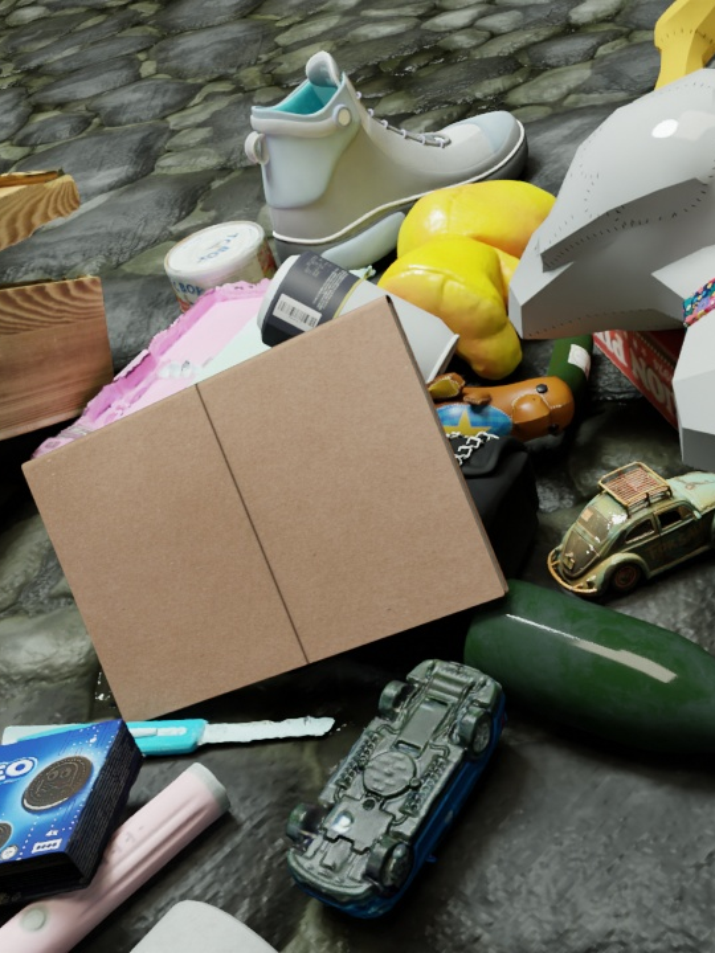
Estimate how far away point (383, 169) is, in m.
0.92
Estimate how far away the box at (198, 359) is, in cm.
82.5
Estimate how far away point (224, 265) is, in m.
0.95
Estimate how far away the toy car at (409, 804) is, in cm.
51.0
